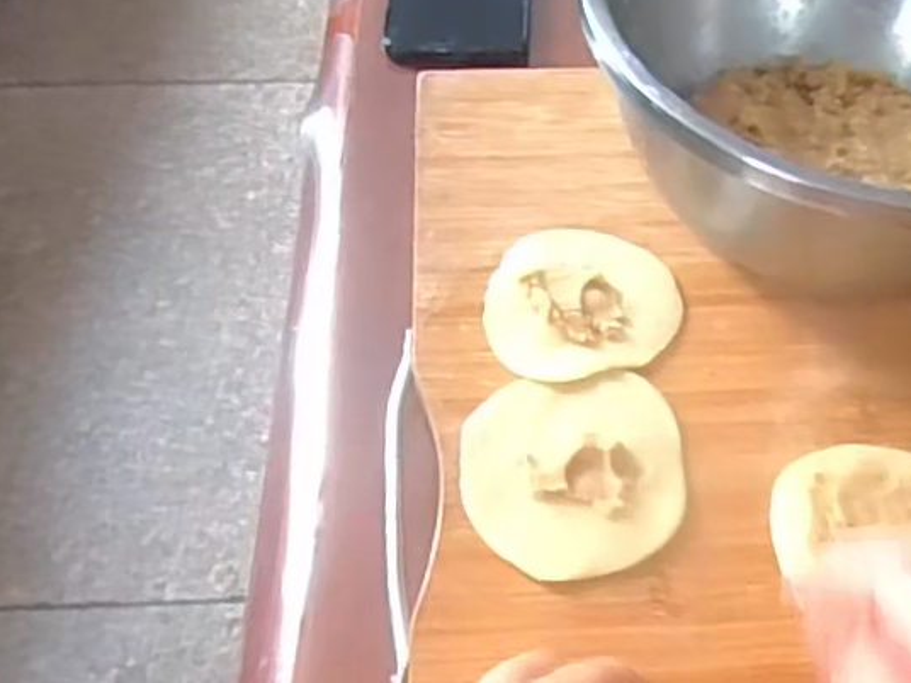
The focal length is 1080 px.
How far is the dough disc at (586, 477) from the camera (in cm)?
38.0
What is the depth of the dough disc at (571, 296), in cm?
43.2
